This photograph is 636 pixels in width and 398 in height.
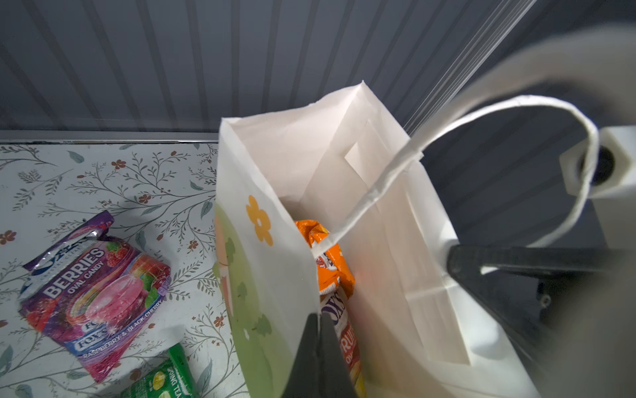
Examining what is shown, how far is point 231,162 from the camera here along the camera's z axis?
0.126 m

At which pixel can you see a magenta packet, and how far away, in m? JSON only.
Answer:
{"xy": [96, 292], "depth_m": 0.243}

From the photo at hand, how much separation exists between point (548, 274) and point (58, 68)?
565mm

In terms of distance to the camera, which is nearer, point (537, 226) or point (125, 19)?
point (125, 19)

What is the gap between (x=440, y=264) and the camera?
0.141m

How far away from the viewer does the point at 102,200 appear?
336 mm

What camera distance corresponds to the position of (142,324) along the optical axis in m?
0.272

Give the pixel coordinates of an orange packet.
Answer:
[327,262]

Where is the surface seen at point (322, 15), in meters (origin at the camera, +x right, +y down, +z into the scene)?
(0.006, -0.272, 0.351)

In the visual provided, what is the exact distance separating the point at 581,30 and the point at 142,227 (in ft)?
2.406

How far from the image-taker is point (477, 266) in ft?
0.381

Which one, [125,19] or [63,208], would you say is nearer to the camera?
[125,19]

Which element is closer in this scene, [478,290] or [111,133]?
[478,290]

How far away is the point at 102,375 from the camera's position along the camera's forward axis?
0.248 m

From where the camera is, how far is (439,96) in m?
0.558

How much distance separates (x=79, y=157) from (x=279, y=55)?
0.357 m

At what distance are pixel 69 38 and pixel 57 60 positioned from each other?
0.138ft

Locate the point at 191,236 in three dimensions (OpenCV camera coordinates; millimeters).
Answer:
(-200, 55, 351)

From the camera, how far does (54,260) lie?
233 mm
